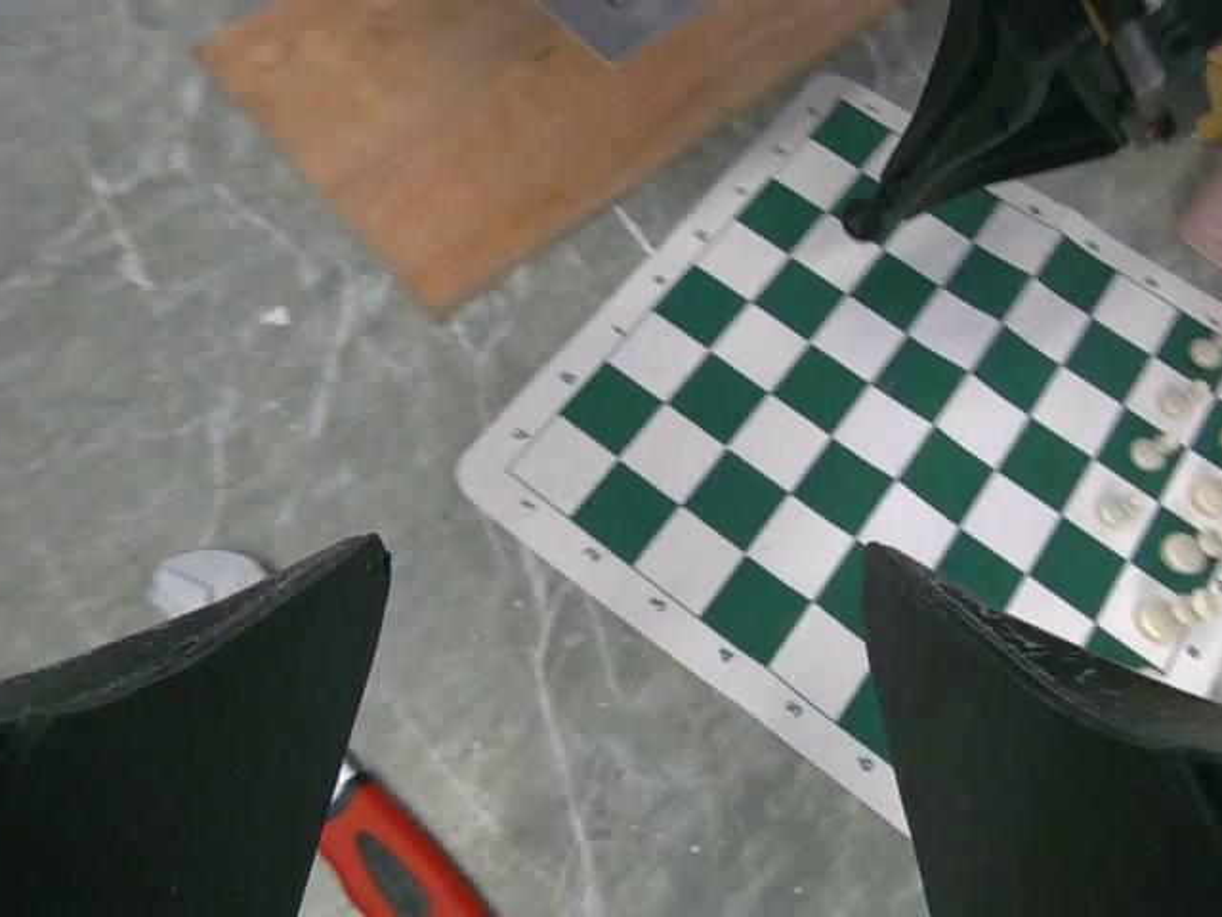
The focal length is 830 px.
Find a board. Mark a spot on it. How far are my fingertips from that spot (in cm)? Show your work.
Where the fingertips would meet: at (620, 561), depth: about 14.9 cm
Board: at (821, 392), depth: about 41.1 cm
Ahead = object depth - fingertip depth = 41.1 - 14.9 = 26.2 cm
Right of the fingertips: about 8.9 cm
Down from the fingertips: about -5.3 cm
Straight-line distance = sqrt(ahead^2 + right^2 + down^2) = sqrt(26.2^2 + 8.9^2 + (-5.3)^2) = 28.2 cm
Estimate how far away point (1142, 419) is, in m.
0.417
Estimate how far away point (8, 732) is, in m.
0.064
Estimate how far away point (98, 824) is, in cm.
7.3
